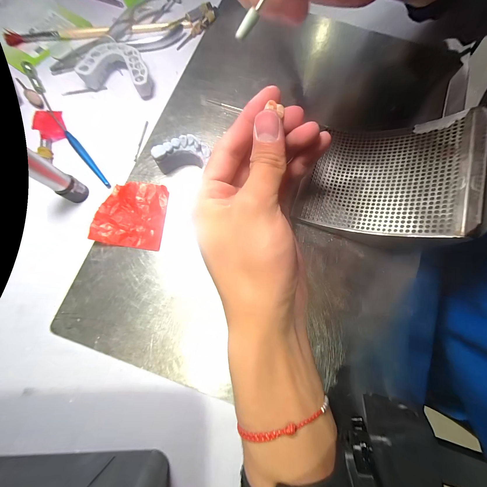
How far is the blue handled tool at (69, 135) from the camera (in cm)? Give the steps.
Edge pixels: (25, 61), (107, 187)
Physical size across the view ≈ 14.4 cm
Apparent size = √((107 − 25)² + (187 − 61)²) = 150 px
Focal length ≈ 210 px
Depth = focal length × physical size ÷ apparent size = 210 × 14.4 ÷ 150 = 20.2 cm
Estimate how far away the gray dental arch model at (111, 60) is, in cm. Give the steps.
Edge pixels: (74, 69), (152, 82)
Physical size across the view ≈ 7.9 cm
Apparent size = √((152 − 74)² + (82 − 69)²) = 79 px
Depth = focal length × physical size ÷ apparent size = 210 × 7.9 ÷ 79 = 21.0 cm
